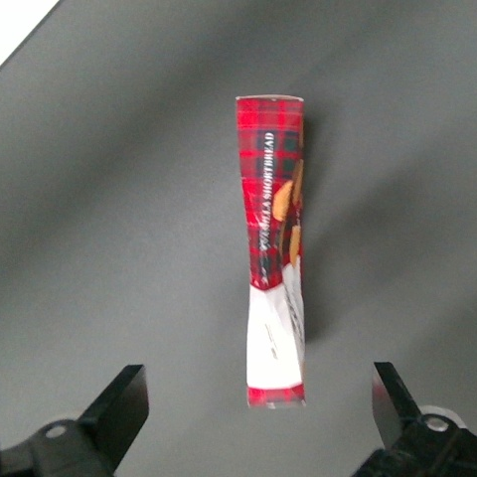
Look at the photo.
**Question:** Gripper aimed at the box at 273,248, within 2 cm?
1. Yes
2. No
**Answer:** 2. No

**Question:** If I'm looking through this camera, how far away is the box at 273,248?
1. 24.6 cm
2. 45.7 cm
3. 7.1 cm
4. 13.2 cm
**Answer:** 1. 24.6 cm

